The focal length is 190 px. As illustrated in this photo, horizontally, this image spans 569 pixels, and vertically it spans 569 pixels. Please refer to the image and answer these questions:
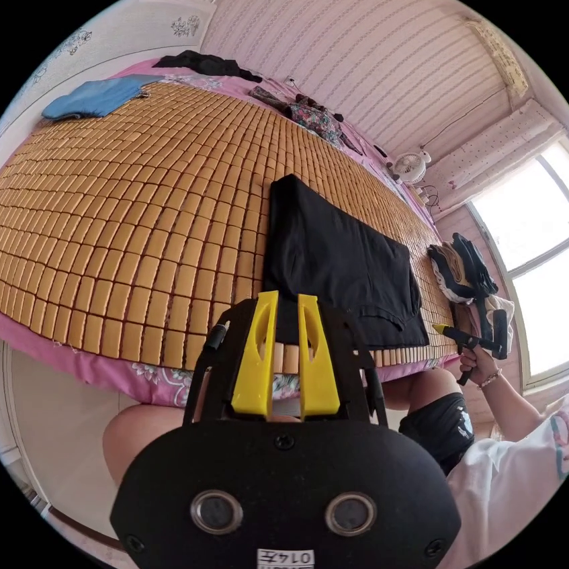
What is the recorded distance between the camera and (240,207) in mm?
298

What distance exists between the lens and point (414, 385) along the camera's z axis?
0.458 metres

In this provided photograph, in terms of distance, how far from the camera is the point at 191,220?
0.807 ft

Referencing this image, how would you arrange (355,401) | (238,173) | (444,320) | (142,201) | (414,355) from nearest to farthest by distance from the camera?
1. (355,401)
2. (142,201)
3. (238,173)
4. (414,355)
5. (444,320)

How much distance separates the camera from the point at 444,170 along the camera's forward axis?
1.451 metres

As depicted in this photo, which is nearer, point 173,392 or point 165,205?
point 173,392

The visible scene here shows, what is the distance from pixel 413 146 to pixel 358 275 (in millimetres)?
2299

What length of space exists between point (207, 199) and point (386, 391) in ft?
2.468

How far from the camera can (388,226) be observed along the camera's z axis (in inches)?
24.20

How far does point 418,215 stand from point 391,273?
2.982 ft

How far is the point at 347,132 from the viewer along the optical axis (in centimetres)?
102.7

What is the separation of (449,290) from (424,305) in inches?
12.87

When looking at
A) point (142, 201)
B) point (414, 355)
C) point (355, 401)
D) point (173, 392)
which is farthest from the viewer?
point (414, 355)

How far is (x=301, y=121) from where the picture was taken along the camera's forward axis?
61.8cm

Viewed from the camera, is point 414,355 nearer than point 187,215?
No

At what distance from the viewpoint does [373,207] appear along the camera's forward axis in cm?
60.8

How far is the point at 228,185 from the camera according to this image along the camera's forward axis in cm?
30.3

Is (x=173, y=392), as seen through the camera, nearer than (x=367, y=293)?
Yes

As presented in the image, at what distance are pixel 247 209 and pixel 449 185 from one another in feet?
7.881

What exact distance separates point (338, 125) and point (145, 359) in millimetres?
1170

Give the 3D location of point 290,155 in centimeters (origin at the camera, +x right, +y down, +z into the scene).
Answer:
(1.3, -35.9, 45.6)

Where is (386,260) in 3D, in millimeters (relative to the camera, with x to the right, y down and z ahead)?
(283, -69, 476)

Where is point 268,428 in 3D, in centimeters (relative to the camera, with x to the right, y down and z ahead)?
(-0.5, 4.4, 4.7)
